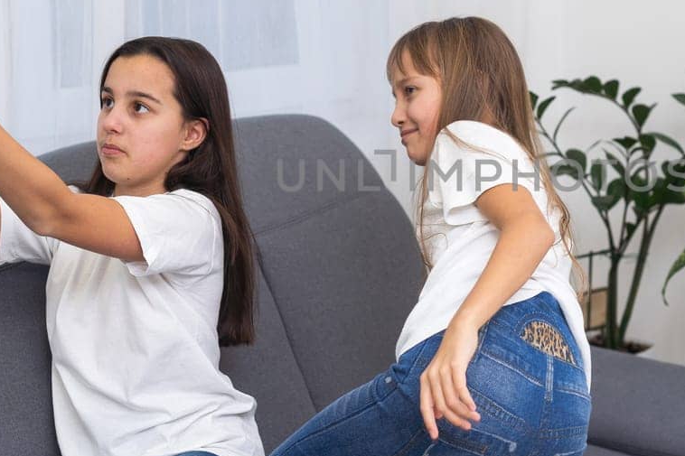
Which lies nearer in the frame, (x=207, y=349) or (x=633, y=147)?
(x=207, y=349)

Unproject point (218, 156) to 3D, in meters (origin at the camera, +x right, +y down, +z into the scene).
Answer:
(-0.17, -0.10, 2.10)

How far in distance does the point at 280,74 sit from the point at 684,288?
3.56 feet

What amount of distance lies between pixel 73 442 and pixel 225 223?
0.35 meters

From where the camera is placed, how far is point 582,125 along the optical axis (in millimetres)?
3414

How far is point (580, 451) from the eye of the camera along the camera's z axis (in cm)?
183

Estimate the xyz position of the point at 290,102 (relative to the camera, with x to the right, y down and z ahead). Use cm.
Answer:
(-10, -24, 282)

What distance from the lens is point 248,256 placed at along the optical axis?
2.09m

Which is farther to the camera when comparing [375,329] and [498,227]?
[375,329]

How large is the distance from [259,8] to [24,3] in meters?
0.50

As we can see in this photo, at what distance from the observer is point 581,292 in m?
3.14

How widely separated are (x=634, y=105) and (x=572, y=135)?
40 cm

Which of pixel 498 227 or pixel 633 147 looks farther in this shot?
pixel 633 147

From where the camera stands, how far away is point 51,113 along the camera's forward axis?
2425mm

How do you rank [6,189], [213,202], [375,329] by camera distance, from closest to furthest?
[6,189]
[213,202]
[375,329]

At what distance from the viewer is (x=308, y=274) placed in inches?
95.5

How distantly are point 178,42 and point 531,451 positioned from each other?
2.51 ft

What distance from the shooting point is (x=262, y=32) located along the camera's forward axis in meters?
2.74

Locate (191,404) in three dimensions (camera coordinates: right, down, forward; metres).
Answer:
(-0.20, 0.24, 2.04)

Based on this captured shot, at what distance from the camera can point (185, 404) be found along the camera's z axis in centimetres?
203

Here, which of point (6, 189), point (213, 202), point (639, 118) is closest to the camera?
point (6, 189)

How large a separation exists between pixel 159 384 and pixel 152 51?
45 centimetres

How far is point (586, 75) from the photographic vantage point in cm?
340
